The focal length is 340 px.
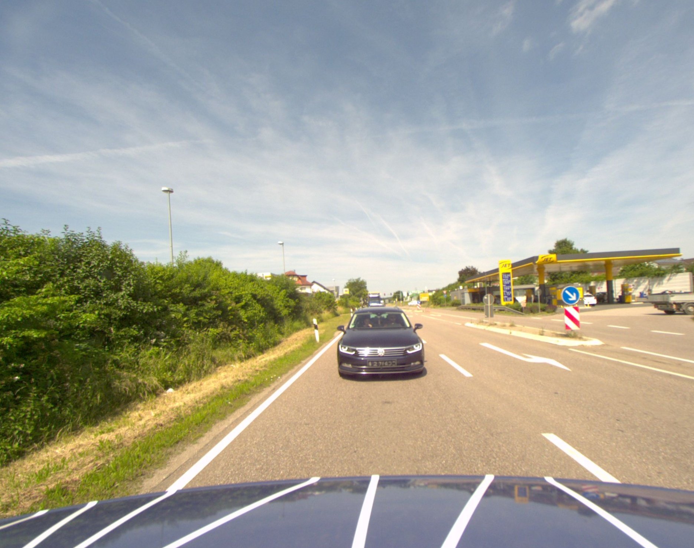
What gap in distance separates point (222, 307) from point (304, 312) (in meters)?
14.8

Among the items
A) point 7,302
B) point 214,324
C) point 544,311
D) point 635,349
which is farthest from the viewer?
point 544,311

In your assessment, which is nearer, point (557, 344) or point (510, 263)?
point (557, 344)

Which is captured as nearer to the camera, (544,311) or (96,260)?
(96,260)

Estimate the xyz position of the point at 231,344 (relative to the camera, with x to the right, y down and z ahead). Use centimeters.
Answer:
(-440, 279, 1338)

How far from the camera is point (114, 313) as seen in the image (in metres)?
8.86

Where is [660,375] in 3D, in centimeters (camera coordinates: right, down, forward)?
(642, 207, 621)

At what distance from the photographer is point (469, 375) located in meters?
7.25

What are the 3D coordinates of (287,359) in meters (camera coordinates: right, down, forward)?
(-1.75, 2.63, 10.25)

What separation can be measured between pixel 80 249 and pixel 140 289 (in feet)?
5.91

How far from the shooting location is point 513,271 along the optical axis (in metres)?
44.6

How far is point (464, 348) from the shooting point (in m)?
11.5

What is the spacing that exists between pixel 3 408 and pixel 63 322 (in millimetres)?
1673

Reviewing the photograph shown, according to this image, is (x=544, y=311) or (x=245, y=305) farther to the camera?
(x=544, y=311)

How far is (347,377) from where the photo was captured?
6.44m

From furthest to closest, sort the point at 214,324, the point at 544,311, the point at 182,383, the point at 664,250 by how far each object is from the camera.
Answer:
the point at 664,250 → the point at 544,311 → the point at 214,324 → the point at 182,383

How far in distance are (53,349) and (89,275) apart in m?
2.25

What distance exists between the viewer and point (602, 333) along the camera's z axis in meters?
14.0

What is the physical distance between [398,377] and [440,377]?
137cm

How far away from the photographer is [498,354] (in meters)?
9.75

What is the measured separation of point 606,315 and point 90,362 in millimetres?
30448

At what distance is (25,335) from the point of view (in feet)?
19.8

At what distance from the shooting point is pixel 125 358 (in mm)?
7888
